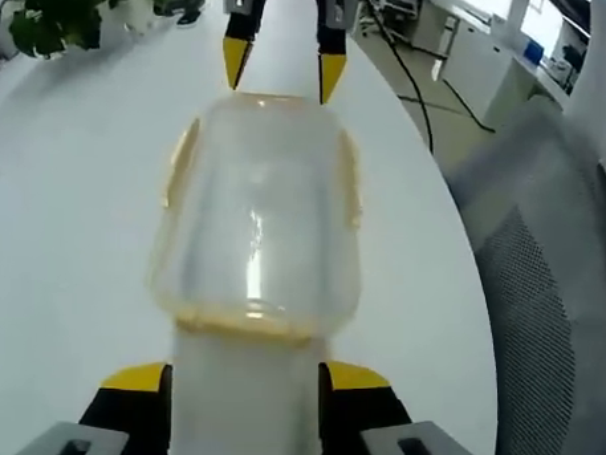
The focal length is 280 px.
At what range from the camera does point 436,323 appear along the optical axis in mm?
208

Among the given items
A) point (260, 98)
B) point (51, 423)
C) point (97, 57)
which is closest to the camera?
point (51, 423)

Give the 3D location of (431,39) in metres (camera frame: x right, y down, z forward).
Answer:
(1.496, -2.010, 2.316)

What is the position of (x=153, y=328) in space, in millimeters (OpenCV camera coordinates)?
(-105, 73, 171)

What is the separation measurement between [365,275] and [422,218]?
0.310 ft

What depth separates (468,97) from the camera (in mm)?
2006

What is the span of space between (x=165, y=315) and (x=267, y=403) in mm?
96

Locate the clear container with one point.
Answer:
[259,223]

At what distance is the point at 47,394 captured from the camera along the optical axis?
0.118 m

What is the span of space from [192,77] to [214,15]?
15.72 inches

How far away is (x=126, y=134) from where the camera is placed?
0.272 metres

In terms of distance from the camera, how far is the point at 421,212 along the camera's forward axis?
26.8 cm

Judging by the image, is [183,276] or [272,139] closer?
[183,276]

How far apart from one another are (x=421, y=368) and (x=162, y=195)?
266mm

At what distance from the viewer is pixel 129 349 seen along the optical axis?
0.159m

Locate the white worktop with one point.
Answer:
[13,256]

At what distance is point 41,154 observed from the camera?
24.2 centimetres

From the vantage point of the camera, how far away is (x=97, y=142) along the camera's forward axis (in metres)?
0.261

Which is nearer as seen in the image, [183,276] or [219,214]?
[183,276]
